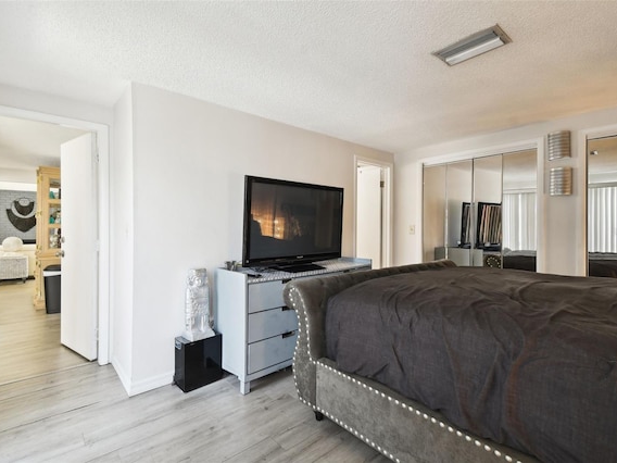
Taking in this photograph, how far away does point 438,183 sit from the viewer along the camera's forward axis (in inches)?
171

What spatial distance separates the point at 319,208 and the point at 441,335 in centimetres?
214

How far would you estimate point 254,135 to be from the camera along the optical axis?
10.2ft

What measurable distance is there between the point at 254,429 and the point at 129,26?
2468mm

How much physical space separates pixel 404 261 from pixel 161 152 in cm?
356

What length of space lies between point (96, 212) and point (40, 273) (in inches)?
110

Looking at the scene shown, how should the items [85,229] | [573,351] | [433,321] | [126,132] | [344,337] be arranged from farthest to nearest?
1. [85,229]
2. [126,132]
3. [344,337]
4. [433,321]
5. [573,351]

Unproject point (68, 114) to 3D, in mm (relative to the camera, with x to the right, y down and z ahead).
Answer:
(-2064, -1005, 2661)

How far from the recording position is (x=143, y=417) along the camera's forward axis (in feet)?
6.71

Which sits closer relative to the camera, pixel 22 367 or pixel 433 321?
pixel 433 321

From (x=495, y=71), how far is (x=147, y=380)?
3.47 metres

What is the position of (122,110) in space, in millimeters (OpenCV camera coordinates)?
(-1567, -1017, 2605)

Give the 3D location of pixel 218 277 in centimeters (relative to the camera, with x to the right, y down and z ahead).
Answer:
(-77, 40, 267)

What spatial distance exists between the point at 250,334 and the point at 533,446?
5.89 feet

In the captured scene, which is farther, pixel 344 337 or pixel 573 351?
pixel 344 337

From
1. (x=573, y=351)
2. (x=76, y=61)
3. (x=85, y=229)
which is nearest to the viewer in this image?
(x=573, y=351)

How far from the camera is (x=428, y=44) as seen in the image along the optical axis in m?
1.92

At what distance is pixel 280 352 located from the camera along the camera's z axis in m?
2.59

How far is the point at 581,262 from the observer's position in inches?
125

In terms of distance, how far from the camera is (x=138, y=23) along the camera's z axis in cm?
170

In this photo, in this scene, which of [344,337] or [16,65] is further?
[16,65]

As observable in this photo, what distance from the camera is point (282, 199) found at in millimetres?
2984

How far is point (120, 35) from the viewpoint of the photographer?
5.91 ft
